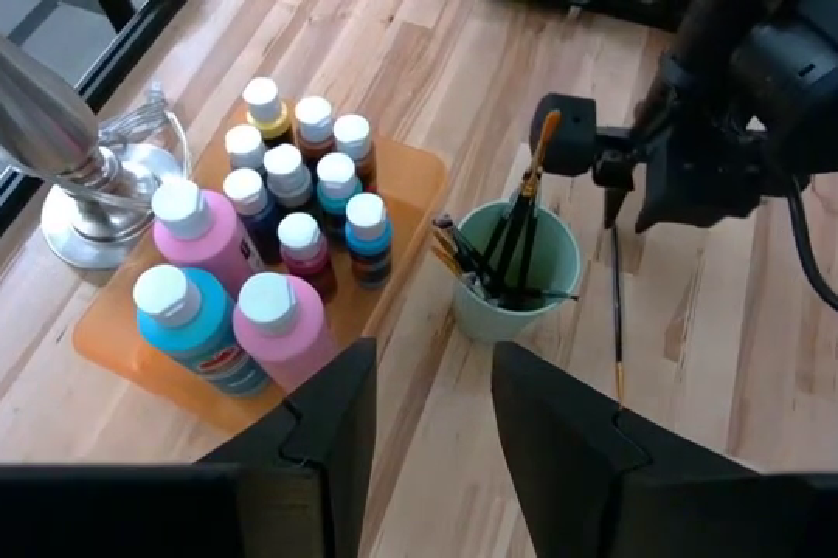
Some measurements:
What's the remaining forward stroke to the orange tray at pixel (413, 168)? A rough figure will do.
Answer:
0.34 m
